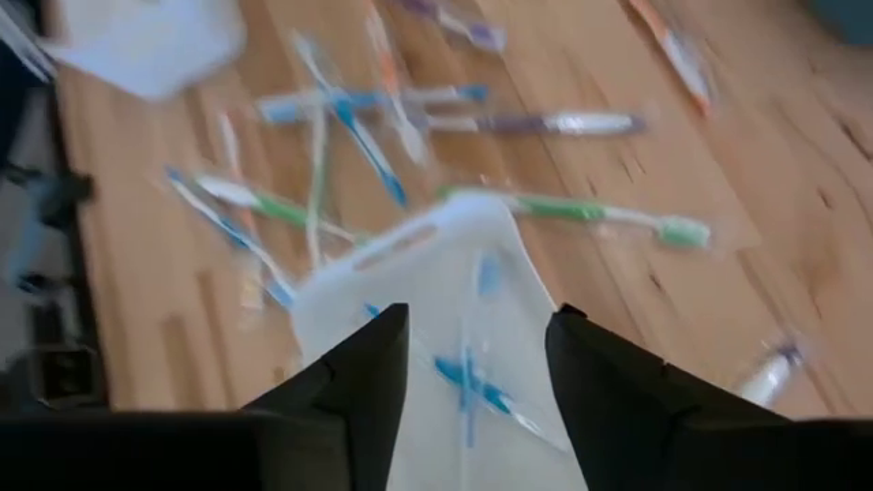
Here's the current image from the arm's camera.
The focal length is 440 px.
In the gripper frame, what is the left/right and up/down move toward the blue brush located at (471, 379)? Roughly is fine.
right: 1 centimetre, then down: 13 centimetres
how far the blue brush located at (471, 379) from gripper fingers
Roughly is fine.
about 20 centimetres
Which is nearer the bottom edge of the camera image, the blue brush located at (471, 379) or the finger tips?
the blue brush located at (471, 379)
